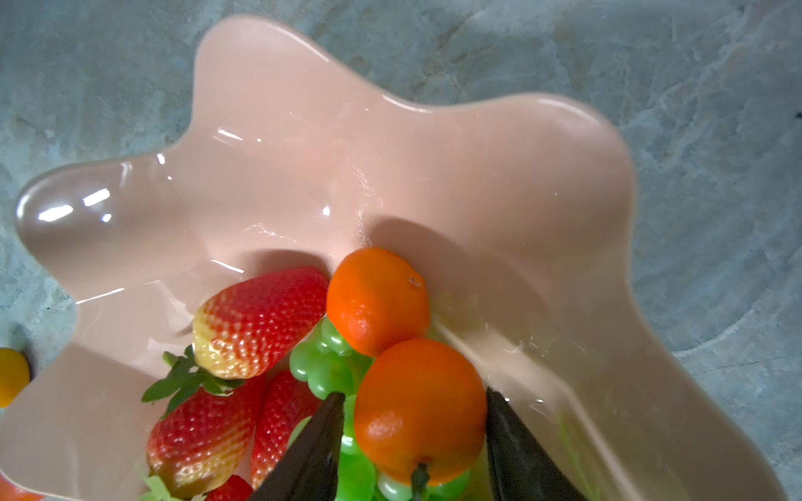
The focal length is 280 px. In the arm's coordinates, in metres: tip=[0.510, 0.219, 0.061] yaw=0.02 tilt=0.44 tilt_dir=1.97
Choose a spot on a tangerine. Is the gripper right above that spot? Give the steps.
Tangerine: at (417, 433)
Where the gripper would land: (409, 408)
Error right in the image ≈ 0.005 m
Error up in the image ≈ 0.004 m
Image right, in the arm's axes = (cos(yaw), sin(yaw)) = (cos(0.02), sin(0.02)) = (1.000, 0.020)
Image up, in the arm's axes = (-sin(yaw), cos(yaw)) = (-0.020, 1.000)
Move = error right × image right + error up × image up = 0.005 × (1.000, 0.020) + 0.004 × (-0.020, 1.000) = (0.005, 0.004) m
New position = tip + move = (0.510, 0.219) + (0.005, 0.004) = (0.515, 0.223) m
Distance to move = √(0.005² + 0.004²) = 0.006 m
Lined up (within 0.02 m)? 0.006 < 0.02, so yes
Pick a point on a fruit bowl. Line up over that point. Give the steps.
Fruit bowl: at (304, 130)
Where the gripper would land: (409, 408)
Error right in the image ≈ -0.037 m
Error up in the image ≈ 0.088 m
Image right, in the arm's axes = (cos(yaw), sin(yaw)) = (cos(0.02), sin(0.02)) = (1.000, 0.020)
Image up, in the arm's axes = (-sin(yaw), cos(yaw)) = (-0.020, 1.000)
Move = error right × image right + error up × image up = -0.037 × (1.000, 0.020) + 0.088 × (-0.020, 1.000) = (-0.039, 0.087) m
New position = tip + move = (0.510, 0.219) + (-0.039, 0.087) = (0.471, 0.306) m
Distance to move = √((-0.039)² + 0.087²) = 0.095 m
Already lined up (within 0.02 m)? 0.095 ≥ 0.02, so no
